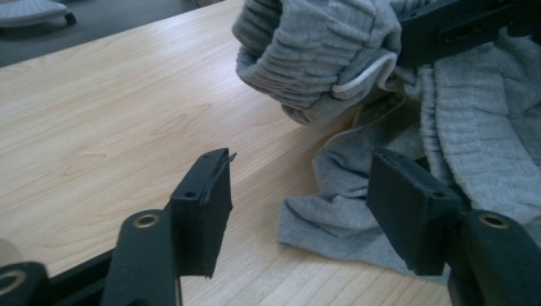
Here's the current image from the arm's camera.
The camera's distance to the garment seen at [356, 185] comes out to 0.188 m.
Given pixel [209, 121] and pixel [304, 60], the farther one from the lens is pixel [209, 121].
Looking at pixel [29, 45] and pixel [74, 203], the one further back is pixel [29, 45].
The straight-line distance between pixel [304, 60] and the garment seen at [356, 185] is 0.103 m.
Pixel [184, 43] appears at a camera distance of 0.331 m.
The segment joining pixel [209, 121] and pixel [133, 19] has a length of 1.713 m.
